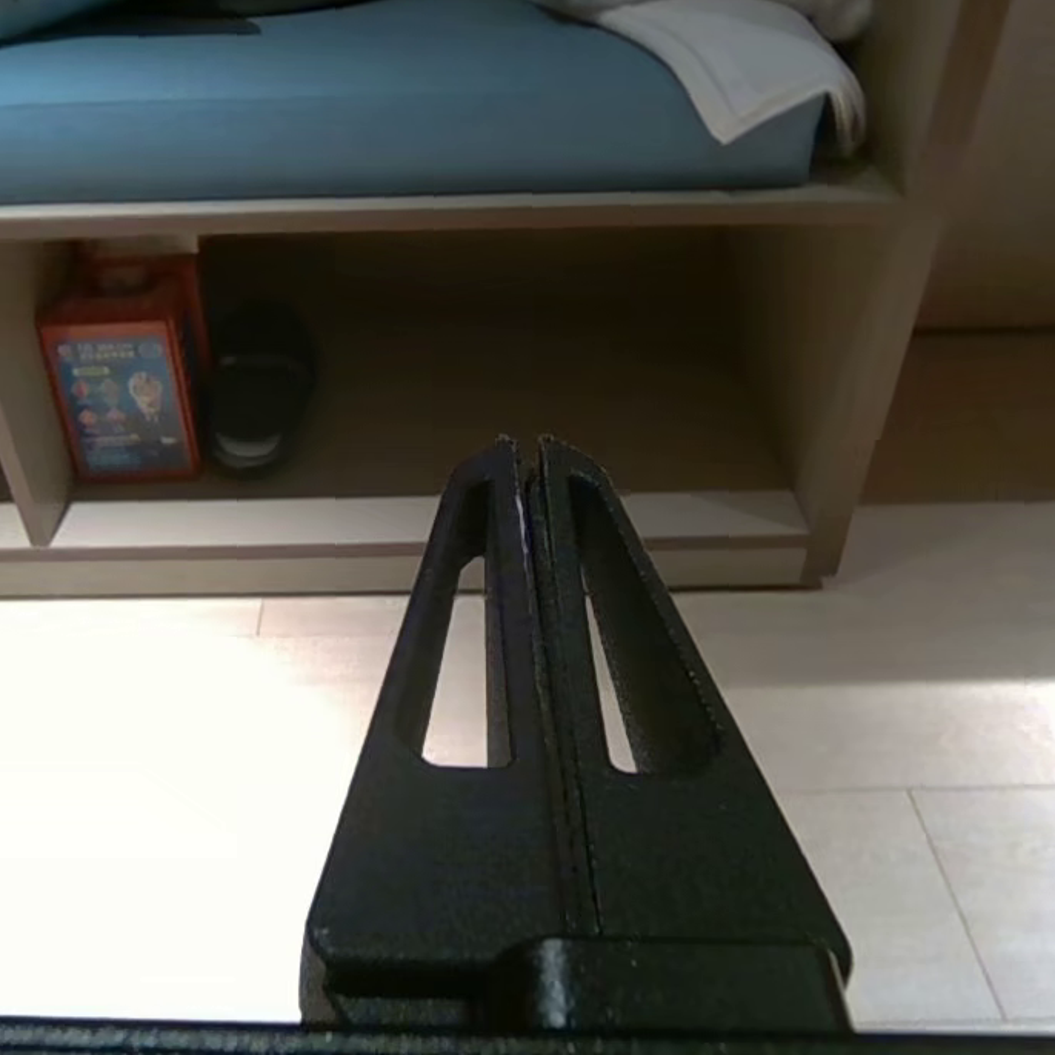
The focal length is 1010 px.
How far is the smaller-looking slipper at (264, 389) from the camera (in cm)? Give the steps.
Actual size ≈ 11.4 cm
Edge pixels: (209, 385), (310, 393)
Size in the image = √((310 - 209)² + (393 - 385)²) = 101 px
Distance from the camera = focal length · actual size / size in the image = 1010 · 11.4 / 101 = 114.0 cm
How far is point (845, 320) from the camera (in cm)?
92.2
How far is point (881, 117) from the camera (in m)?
0.84
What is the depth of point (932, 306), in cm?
140.5
